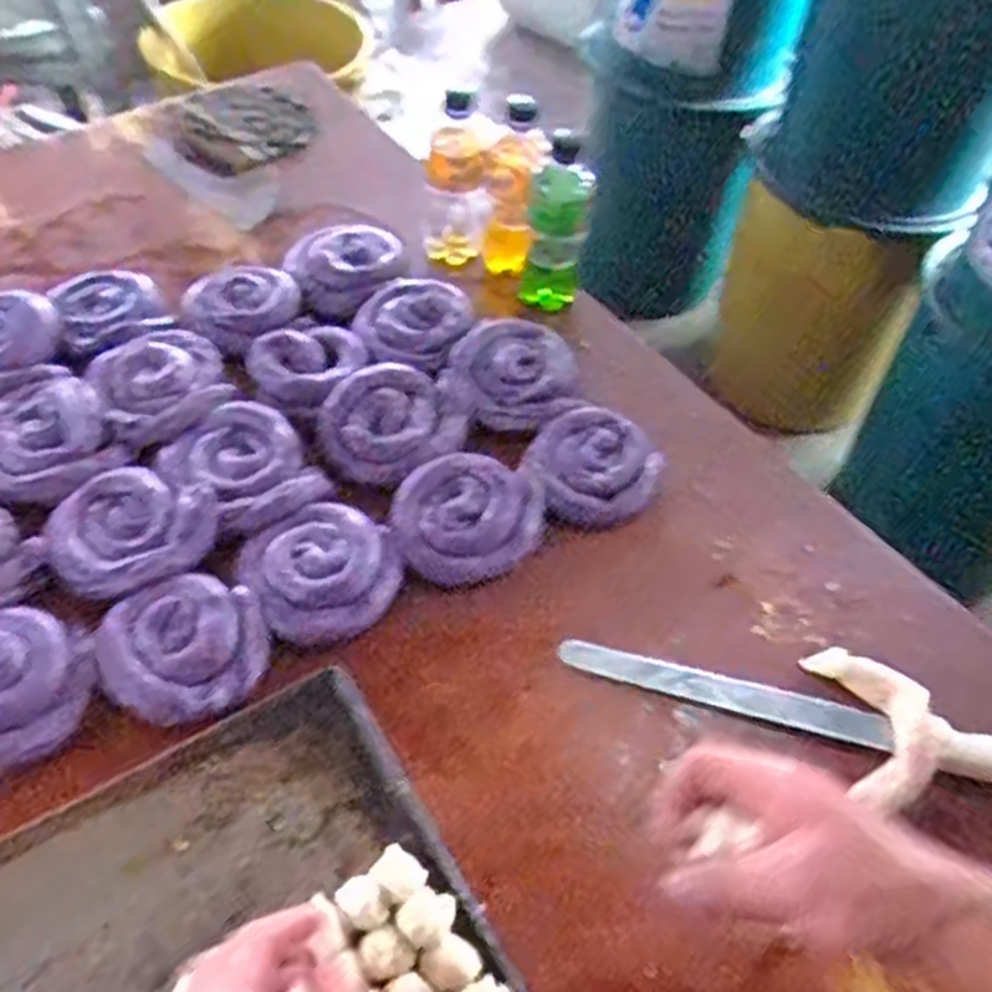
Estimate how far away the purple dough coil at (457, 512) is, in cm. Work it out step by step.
Edges: (388, 518), (545, 519)
True size: about 12.4 cm
Apparent size = sqrt((545 - 388)^2 + (519 - 518)^2) = 157 px
Focal length: about 910 px
Distance = focal length * true size / apparent size = 910 * 12.4 / 157 = 71.9 cm
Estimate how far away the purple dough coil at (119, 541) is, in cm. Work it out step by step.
Edges: (43, 533), (217, 533)
True size: about 13.0 cm
Apparent size = 217 - 43 = 174 px
Distance = focal length * true size / apparent size = 910 * 13.0 / 174 = 68.0 cm
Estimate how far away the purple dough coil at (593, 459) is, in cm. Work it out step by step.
Edges: (553, 418), (633, 516)
True size: about 10.5 cm
Apparent size = sqrt((633 - 553)^2 + (516 - 418)^2) = 127 px
Distance = focal length * true size / apparent size = 910 * 10.5 / 127 = 75.2 cm
